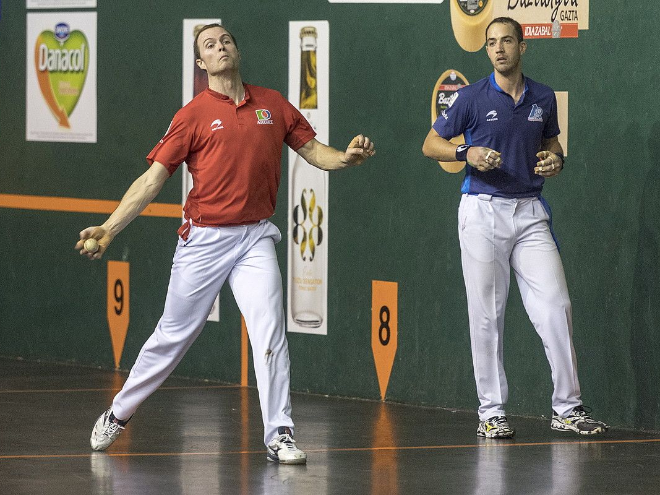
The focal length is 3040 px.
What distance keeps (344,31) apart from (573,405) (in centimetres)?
376

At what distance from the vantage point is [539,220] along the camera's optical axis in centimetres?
1620

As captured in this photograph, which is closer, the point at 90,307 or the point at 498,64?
the point at 498,64

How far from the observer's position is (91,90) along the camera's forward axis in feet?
72.7

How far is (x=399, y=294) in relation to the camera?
18952 millimetres

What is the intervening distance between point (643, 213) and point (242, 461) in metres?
2.96

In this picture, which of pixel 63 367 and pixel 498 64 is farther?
pixel 63 367

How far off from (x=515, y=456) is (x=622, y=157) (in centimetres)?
230

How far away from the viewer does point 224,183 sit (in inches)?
584

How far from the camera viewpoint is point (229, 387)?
20425mm

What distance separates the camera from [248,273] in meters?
14.9

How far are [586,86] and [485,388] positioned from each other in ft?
6.28

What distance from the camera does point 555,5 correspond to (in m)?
17.2

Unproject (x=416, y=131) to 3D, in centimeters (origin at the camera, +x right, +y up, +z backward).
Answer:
(53, 71, -1865)

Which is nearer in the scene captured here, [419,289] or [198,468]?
[198,468]

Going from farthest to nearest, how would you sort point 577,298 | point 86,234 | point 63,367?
point 63,367 > point 577,298 > point 86,234

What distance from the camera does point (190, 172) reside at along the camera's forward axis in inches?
594

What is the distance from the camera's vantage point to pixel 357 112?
19187 millimetres

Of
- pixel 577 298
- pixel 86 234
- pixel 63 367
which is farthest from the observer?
pixel 63 367

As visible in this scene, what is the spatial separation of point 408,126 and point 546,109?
2635 mm

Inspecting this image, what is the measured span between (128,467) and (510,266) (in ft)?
9.46

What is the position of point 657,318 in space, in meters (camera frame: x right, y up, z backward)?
(1.79, -0.39, -16.62)

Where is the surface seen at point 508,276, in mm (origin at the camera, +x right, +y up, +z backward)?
(963, -158, -16387)
